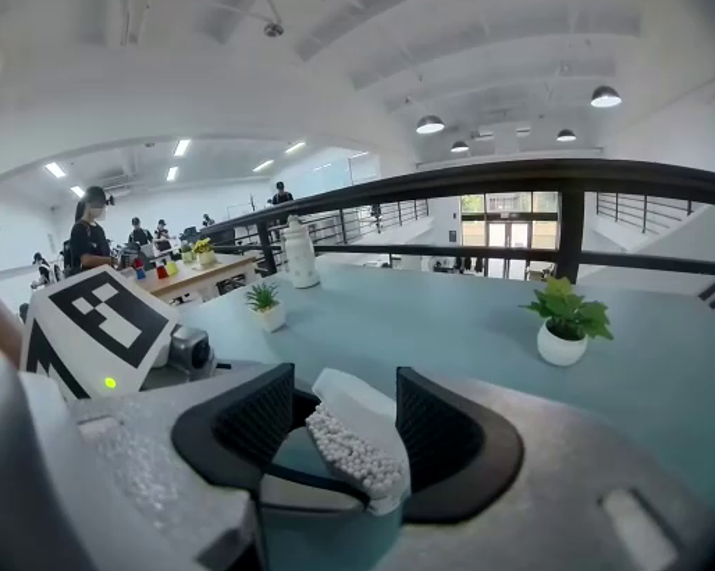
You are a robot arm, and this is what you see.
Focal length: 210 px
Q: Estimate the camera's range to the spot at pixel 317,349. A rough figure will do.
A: 31 cm
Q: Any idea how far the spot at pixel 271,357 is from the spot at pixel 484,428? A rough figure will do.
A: 31 cm
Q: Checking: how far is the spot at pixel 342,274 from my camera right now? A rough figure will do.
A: 62 cm
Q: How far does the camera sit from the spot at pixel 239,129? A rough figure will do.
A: 230 cm
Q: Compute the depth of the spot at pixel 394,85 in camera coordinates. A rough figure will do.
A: 320 cm
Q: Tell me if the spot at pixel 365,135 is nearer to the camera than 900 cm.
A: yes
